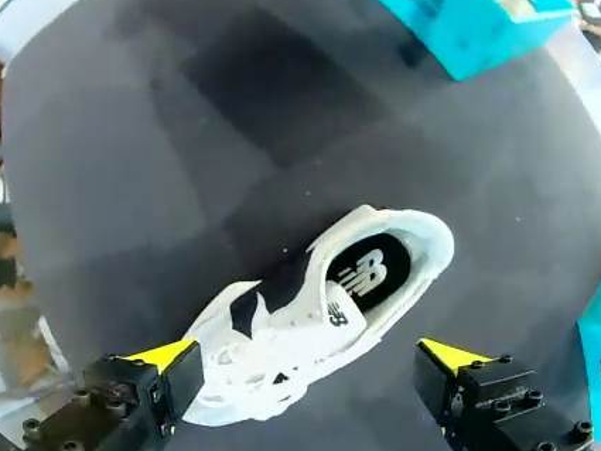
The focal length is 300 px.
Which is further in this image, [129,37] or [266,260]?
[129,37]

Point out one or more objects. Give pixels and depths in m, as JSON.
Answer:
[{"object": "dark insole", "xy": [374, 270], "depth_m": 0.252}]

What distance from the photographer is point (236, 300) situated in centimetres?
24.1

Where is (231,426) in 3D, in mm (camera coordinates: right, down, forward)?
(-79, 222, 270)

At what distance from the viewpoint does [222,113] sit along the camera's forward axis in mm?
315

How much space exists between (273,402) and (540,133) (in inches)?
19.72

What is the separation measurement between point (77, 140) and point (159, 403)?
393mm

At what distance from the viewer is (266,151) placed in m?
0.31

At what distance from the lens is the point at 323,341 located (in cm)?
19.0

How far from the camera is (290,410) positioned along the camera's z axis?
0.28 m

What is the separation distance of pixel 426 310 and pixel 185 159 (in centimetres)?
31.2

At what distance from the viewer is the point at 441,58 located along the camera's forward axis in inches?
12.87

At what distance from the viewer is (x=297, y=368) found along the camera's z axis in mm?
193

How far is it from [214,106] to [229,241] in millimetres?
157

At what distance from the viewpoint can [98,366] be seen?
2.41 inches

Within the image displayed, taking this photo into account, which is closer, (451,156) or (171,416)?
(171,416)

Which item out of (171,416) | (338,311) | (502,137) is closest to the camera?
(171,416)

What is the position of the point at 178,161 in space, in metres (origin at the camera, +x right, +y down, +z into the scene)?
(-0.135, -0.071, 0.306)
